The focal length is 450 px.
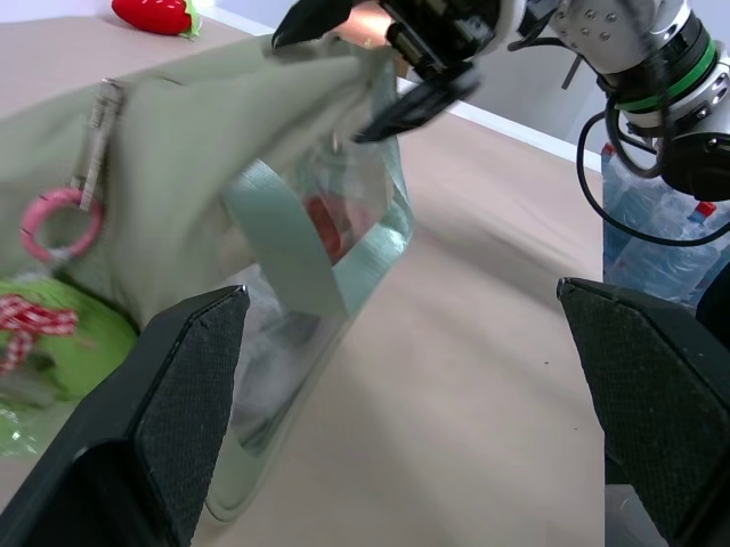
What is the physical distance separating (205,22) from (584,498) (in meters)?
0.861

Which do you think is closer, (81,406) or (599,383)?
(81,406)

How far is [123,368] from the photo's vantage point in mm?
65

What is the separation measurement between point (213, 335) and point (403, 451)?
0.581 feet

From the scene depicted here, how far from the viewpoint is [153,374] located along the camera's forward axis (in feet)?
0.206

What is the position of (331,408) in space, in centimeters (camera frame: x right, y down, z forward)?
(-2.1, 7.4, 24.2)

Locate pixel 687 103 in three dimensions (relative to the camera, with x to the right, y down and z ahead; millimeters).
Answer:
(219, -118, 305)

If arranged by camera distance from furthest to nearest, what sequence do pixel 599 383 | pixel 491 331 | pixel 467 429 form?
pixel 491 331 > pixel 467 429 > pixel 599 383

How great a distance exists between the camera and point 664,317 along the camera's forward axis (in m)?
0.072

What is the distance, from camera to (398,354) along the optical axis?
0.285 meters

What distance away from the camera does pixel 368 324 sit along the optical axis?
0.986 ft

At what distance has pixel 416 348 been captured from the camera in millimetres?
294

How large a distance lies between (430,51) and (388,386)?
0.187 meters

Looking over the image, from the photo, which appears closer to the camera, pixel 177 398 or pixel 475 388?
pixel 177 398

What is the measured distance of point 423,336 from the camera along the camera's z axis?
11.95 inches

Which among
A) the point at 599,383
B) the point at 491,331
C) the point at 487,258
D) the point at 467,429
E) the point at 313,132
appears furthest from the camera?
the point at 487,258

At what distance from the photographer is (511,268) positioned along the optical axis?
39.8cm

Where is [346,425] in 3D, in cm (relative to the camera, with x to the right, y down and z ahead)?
(-1.2, 8.1, 23.6)

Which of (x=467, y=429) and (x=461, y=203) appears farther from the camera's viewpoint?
(x=461, y=203)

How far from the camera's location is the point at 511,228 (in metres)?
0.458

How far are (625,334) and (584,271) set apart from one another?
0.384 metres

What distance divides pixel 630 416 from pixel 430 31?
212 millimetres

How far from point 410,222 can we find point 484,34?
0.119 metres
